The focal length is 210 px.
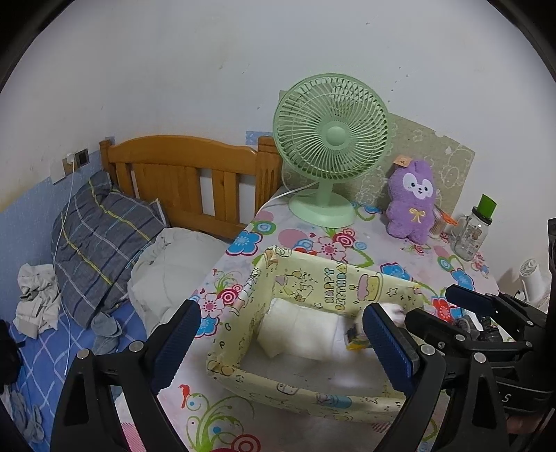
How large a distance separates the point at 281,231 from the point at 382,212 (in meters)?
0.33

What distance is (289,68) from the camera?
1.415ft

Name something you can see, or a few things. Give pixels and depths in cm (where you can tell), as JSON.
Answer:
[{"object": "striped pillow", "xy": [100, 229], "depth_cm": 58.6}, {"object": "green lid", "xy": [486, 206]}, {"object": "white soft pack", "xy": [299, 330], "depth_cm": 23.3}, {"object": "green fan", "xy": [330, 156], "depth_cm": 34.3}, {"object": "pale yellow cartoon-print fabric box", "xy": [333, 281], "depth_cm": 24.4}, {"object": "purple plush bunny", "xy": [413, 201], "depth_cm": 43.3}]

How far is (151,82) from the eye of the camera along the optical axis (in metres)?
0.52

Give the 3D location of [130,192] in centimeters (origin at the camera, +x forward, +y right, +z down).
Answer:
(83.4, -72.7, -24.5)

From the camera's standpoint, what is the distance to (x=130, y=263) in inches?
23.06

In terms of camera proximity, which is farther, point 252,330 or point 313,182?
point 313,182

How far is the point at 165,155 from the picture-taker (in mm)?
663

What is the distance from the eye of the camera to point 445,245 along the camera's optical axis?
0.48m

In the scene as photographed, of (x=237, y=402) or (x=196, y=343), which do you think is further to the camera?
(x=196, y=343)

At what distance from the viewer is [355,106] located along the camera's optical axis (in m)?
0.28

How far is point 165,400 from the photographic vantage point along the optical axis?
0.17m

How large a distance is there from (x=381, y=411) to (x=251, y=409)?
0.452 ft

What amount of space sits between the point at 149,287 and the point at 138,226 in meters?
0.39

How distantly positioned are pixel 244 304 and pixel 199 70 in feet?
2.32

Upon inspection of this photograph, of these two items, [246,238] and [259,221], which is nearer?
[246,238]

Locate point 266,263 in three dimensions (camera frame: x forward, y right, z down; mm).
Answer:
(233, -15, 23)

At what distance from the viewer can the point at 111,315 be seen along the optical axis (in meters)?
0.51
